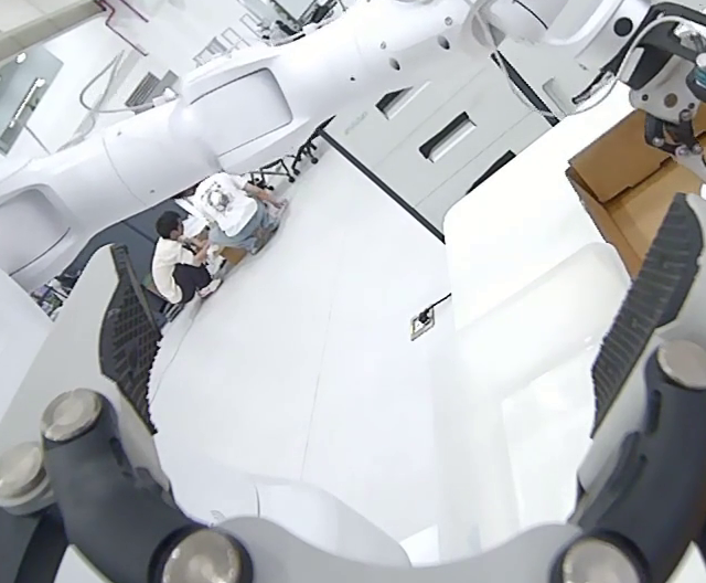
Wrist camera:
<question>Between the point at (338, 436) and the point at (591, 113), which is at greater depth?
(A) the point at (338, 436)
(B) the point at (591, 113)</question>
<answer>(A)</answer>
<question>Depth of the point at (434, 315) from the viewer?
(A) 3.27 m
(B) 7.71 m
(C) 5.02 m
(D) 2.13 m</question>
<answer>(D)</answer>
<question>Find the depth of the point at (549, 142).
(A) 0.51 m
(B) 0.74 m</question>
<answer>(B)</answer>
